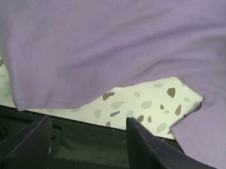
What depth does the camera see the shirt at 133,15 at?
30.5 centimetres.
Test item: indicate whether the shirt at 133,15 is located left or right of the gripper.
Right.
